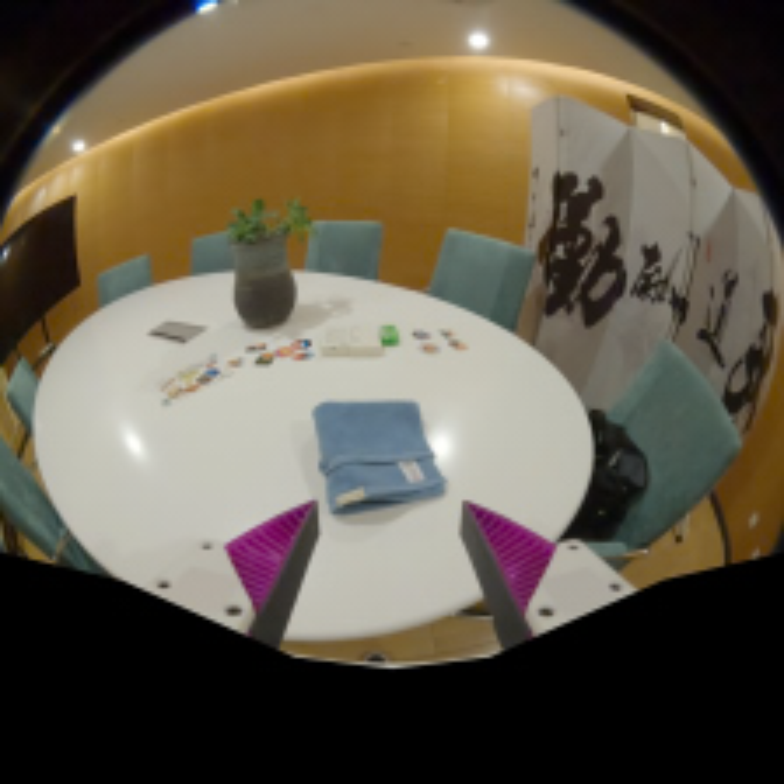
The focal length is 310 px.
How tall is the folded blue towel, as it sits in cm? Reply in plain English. It's 6.6 cm tall.
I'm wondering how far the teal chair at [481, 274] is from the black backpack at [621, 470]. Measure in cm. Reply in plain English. It's about 106.4 cm.
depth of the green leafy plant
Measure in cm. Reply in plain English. Approximately 71.1 cm.
